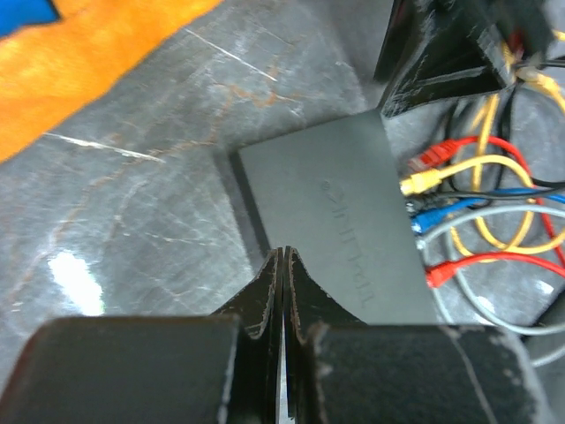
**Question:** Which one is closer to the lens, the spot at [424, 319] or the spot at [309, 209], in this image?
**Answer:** The spot at [309, 209]

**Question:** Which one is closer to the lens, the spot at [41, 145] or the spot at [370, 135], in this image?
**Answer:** The spot at [41, 145]

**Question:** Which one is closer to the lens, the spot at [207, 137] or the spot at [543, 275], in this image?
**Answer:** The spot at [207, 137]

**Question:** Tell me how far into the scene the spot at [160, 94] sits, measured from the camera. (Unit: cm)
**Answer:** About 19.5 centimetres

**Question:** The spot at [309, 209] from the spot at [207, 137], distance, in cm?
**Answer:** About 7.5 centimetres

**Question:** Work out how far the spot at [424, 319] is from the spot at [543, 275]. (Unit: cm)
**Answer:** About 19.9 centimetres

